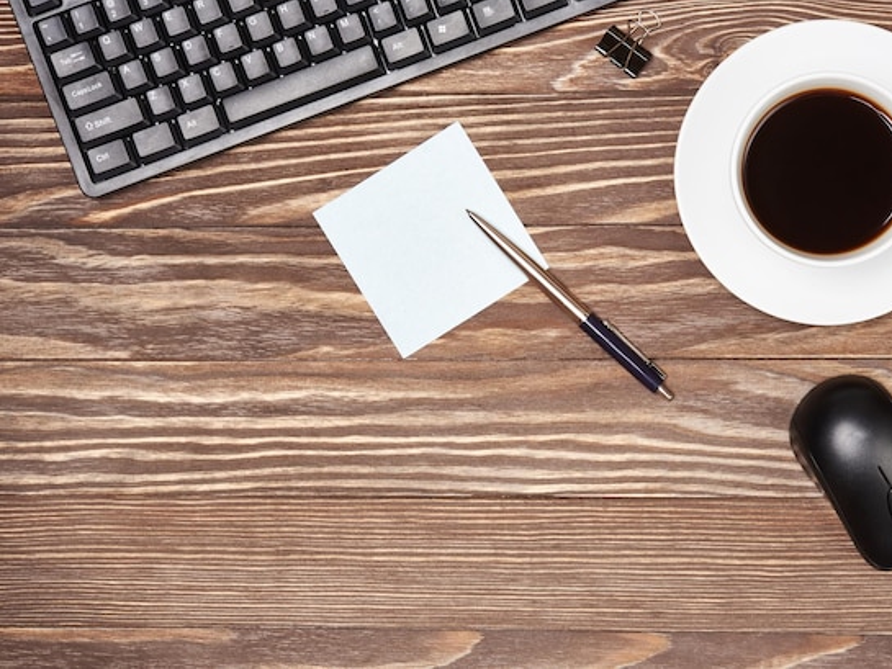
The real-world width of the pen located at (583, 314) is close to 0.008 m.
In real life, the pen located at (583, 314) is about 0.141 m long.
